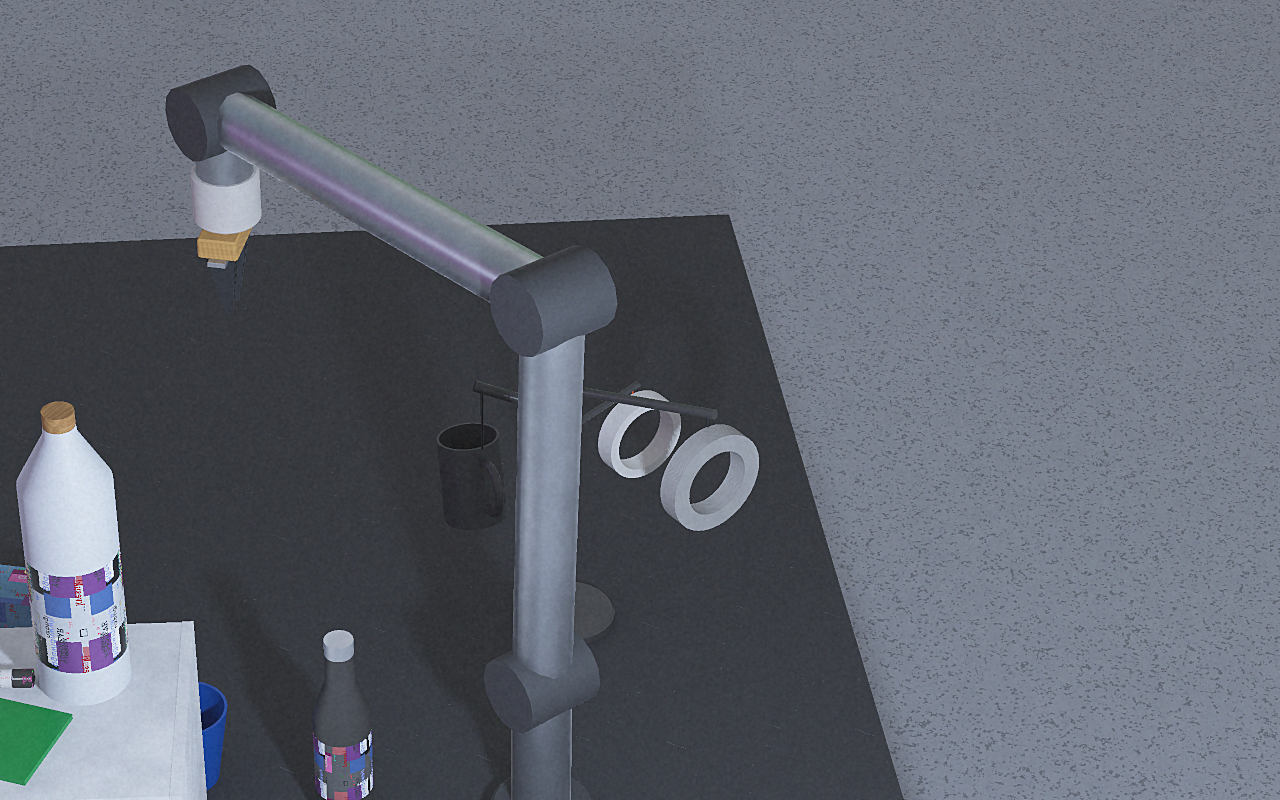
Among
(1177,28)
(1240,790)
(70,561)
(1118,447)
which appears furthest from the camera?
(1177,28)

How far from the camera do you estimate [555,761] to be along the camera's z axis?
298.9 cm

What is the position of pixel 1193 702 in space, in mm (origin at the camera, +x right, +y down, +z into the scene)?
(824, 450, 4389)

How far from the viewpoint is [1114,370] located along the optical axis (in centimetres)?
512.9

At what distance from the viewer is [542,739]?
2.968 m

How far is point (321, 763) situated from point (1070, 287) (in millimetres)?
2648

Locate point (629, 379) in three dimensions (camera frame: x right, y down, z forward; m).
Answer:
(-0.013, -0.026, 3.770)

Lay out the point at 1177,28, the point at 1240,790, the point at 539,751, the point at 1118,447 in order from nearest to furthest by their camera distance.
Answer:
the point at 539,751
the point at 1240,790
the point at 1118,447
the point at 1177,28

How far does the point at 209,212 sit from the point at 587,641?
65.0 cm

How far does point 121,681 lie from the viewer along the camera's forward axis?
9.268 feet

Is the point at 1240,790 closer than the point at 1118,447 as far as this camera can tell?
Yes

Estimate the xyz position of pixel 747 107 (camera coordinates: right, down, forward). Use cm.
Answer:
(21.5, -58.4, 588.7)

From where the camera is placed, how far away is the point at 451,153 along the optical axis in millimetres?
5704

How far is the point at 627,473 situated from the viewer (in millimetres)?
3272

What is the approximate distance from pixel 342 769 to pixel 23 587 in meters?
0.463

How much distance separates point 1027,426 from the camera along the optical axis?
16.338ft

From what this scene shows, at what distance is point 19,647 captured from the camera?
2.882 m

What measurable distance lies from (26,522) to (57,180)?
2.971 m

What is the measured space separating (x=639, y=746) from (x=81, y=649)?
679 millimetres

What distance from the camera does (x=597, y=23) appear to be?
6.175m

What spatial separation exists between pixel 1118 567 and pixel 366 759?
1.942m

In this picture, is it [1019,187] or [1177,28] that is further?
[1177,28]

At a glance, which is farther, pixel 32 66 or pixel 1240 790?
pixel 32 66
